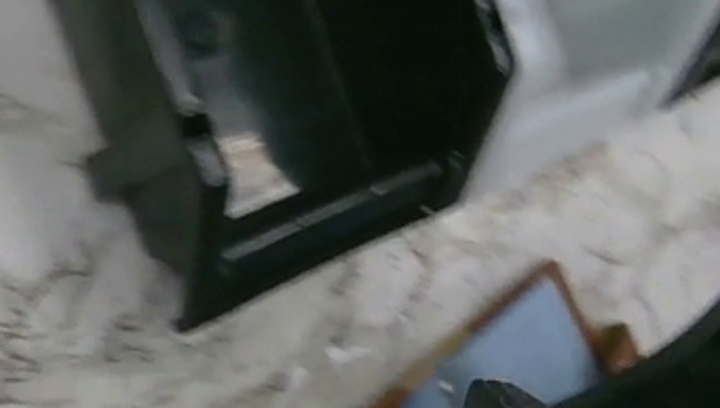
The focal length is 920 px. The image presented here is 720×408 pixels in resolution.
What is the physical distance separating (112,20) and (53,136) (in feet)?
0.193

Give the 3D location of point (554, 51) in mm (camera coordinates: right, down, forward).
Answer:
(84, -66, 425)

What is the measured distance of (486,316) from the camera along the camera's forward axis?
1.267 feet

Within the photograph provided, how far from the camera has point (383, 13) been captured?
325 mm

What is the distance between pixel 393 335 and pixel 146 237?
0.361 ft

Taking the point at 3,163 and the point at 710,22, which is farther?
the point at 710,22

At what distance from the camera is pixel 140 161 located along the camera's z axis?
10.18 inches

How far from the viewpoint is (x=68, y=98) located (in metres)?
0.295

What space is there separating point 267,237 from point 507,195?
151 millimetres

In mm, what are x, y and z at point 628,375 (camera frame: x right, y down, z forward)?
(85, 56, 302)

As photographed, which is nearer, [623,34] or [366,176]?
[366,176]

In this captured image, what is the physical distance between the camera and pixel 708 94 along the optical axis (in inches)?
19.21

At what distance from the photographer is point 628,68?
1.308 ft

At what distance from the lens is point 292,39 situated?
1.132ft

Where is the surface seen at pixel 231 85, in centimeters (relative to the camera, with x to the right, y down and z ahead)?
(-4.7, -4.2, 32.7)

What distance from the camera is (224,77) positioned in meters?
0.326

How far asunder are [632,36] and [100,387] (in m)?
0.255

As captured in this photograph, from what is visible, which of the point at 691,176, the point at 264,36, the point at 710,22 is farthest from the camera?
the point at 691,176

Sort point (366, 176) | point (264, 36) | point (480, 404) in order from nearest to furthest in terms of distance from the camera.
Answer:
point (480, 404), point (366, 176), point (264, 36)

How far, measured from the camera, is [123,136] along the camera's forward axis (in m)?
0.267

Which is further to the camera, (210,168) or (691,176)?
(691,176)

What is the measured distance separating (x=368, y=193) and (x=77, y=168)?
0.315 ft

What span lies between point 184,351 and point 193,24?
4.49 inches
